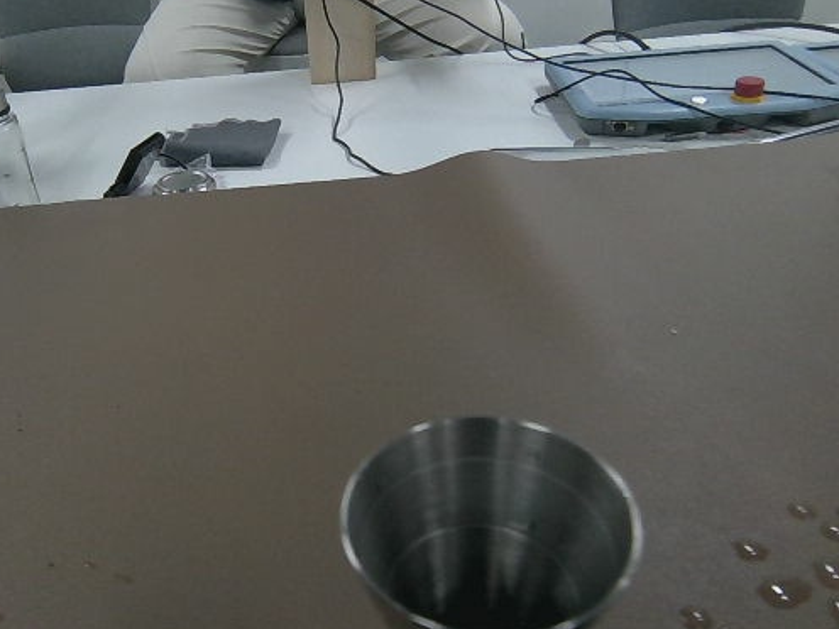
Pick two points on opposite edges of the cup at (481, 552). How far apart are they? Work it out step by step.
Actual span ~ 4.7 cm
Edge pixels: (380, 612), (617, 474)
Span in the image = sqrt((617 - 380)**2 + (612 - 474)**2) = 274 px
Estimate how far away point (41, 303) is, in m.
0.43
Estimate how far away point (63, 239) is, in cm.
49.3
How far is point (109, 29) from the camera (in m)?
2.08
